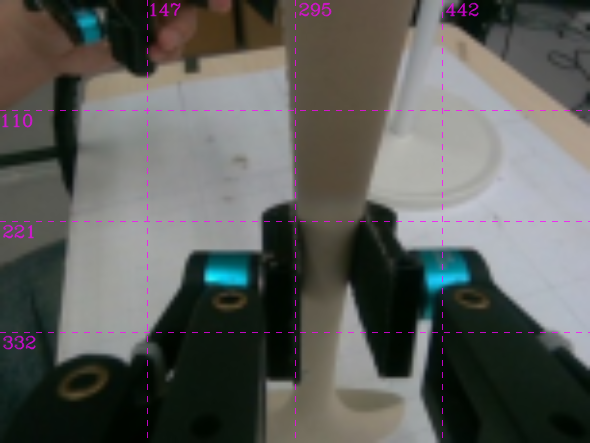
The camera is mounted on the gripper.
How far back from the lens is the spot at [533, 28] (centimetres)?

approx. 235.1 cm

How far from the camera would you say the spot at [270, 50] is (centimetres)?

approx. 61.1 cm

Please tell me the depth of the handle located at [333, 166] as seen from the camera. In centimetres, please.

approx. 7.6 cm

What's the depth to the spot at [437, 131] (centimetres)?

approx. 43.8 cm

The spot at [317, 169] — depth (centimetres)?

approx. 7.7 cm

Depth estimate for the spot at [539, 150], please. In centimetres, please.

approx. 43.7 cm

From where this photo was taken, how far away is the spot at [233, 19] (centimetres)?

approx. 173.0 cm

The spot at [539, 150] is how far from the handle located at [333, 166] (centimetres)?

approx. 44.8 cm

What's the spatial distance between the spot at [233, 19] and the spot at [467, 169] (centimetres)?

approx. 162.8 cm

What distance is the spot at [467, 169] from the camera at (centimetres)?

approx. 40.0 cm

